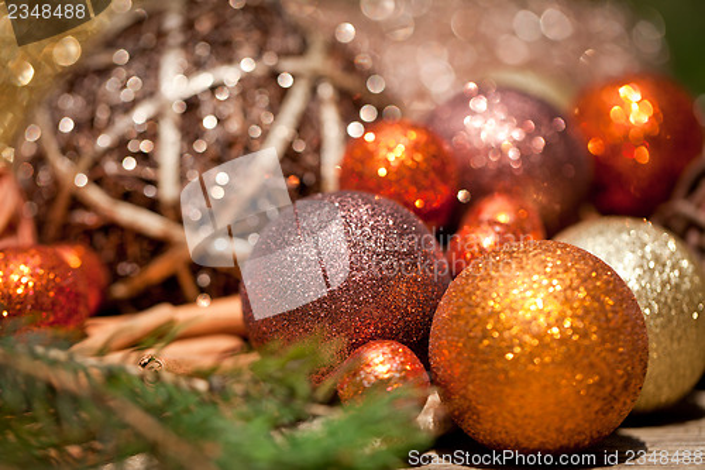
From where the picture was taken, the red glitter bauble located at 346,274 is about 31.3 centimetres away.
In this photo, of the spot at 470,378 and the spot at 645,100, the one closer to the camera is the spot at 470,378.
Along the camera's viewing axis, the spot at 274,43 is 39.5 centimetres out.
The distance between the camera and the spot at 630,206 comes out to 41.2 centimetres.
